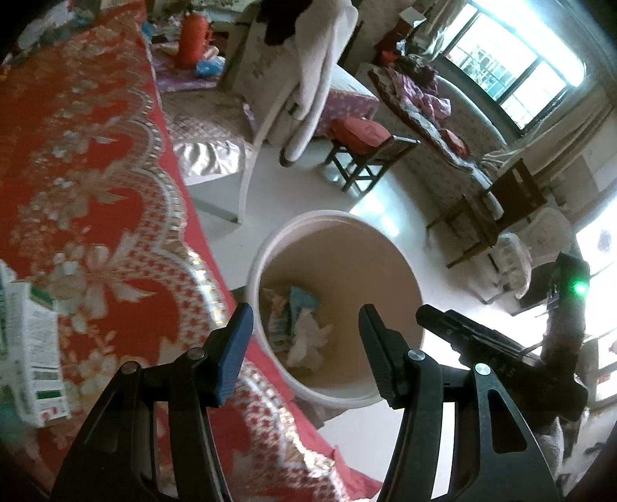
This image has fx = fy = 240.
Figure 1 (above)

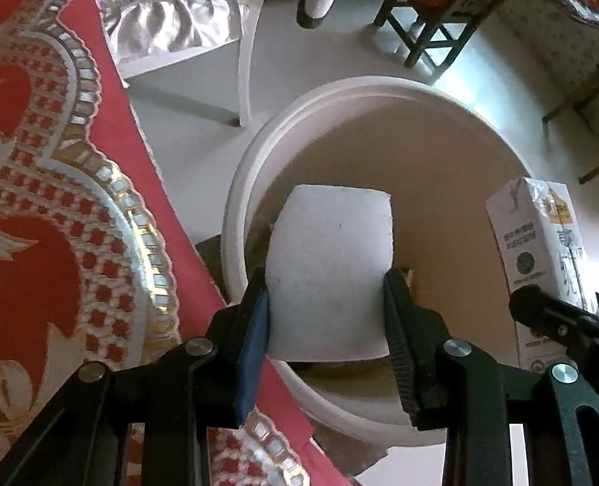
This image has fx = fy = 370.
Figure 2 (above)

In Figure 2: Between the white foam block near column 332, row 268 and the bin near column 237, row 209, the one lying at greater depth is the bin.
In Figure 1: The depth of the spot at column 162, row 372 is 0.07 m.
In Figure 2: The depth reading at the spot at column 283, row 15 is 1.17 m.
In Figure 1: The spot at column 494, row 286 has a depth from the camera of 1.82 m.
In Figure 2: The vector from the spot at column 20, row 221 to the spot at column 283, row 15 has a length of 1.33 m.
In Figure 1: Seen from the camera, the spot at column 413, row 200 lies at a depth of 1.76 m.
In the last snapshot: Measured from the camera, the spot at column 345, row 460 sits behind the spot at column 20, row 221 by 0.28 m.
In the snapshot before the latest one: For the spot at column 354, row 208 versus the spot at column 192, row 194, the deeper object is the spot at column 354, row 208.
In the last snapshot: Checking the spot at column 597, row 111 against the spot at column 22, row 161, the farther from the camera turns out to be the spot at column 597, row 111.
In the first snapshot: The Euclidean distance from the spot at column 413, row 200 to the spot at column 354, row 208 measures 0.69 m.
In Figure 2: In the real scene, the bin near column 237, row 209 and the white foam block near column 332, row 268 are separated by 0.10 m, point to point.
